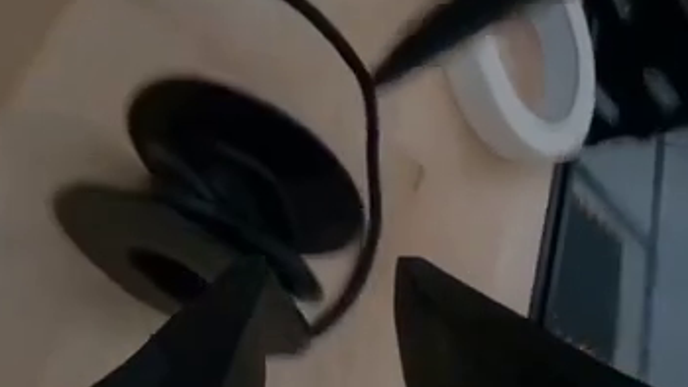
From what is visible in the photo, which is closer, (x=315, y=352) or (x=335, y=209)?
(x=335, y=209)

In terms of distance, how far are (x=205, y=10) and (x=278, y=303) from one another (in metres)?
0.112

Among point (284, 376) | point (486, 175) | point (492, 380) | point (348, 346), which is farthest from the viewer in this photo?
point (486, 175)

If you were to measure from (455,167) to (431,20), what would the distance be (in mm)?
145

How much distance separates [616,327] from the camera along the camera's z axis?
1.966 meters

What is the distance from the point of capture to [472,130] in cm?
29.7

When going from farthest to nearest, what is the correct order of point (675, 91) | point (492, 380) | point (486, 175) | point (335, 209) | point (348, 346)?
point (675, 91)
point (486, 175)
point (348, 346)
point (335, 209)
point (492, 380)

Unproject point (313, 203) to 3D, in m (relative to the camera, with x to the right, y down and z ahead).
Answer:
(-0.008, 0.002, 0.155)

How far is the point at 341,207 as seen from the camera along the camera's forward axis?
15.9cm

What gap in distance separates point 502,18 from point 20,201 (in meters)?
0.126

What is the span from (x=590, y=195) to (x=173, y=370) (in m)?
2.052

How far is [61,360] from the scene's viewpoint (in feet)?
0.525

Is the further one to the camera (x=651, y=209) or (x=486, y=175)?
(x=651, y=209)

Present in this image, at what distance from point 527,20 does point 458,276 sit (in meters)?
0.148

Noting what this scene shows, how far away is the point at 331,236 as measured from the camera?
16.1 centimetres

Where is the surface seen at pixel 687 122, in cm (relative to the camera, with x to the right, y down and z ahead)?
(27.8, -5.9, 55.2)

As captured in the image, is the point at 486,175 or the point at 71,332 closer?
the point at 71,332

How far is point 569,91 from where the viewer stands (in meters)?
0.337

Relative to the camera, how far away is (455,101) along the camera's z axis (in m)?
0.290

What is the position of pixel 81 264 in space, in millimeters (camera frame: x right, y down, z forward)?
(-72, 19, 167)

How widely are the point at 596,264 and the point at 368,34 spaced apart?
1846 mm

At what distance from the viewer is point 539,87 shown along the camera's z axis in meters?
0.339

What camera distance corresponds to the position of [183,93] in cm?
14.7
